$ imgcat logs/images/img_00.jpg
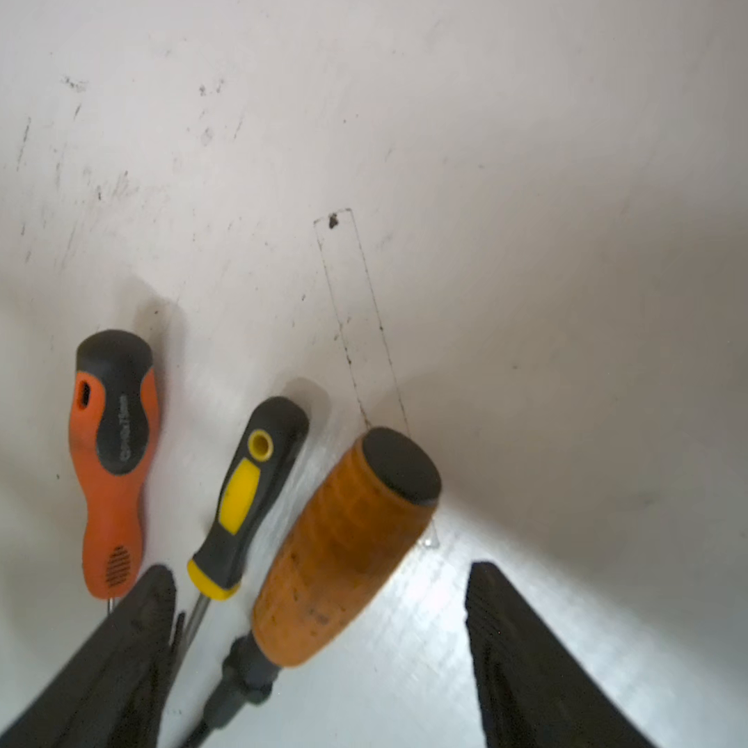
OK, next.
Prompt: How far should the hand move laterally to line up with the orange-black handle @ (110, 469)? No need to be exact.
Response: Left 0.06 meters.

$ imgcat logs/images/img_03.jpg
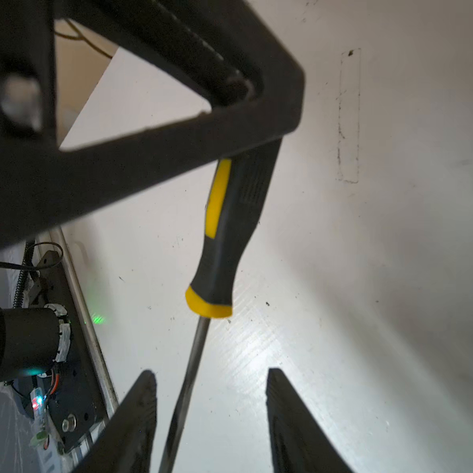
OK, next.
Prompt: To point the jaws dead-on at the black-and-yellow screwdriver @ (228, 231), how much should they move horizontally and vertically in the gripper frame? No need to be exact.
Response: Right 0.01 meters, up 0.05 meters.

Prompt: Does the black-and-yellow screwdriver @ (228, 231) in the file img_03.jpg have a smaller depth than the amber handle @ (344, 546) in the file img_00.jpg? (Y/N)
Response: Y.

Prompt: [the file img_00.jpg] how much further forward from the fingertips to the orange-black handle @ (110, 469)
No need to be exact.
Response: 0.05 meters.

